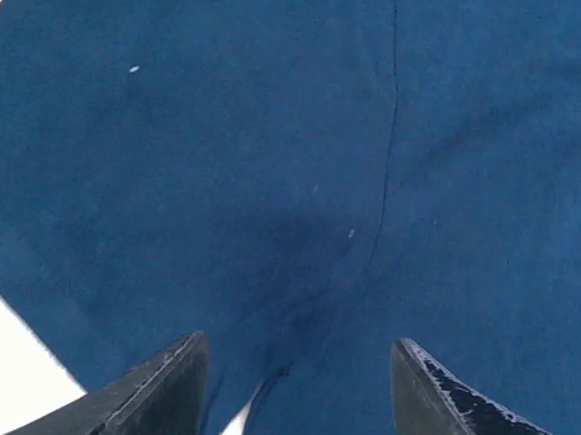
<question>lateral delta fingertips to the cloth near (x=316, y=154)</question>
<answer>right 0.4 cm</answer>
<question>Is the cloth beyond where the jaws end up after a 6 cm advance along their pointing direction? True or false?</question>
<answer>true</answer>
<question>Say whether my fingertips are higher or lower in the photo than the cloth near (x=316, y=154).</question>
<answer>lower</answer>
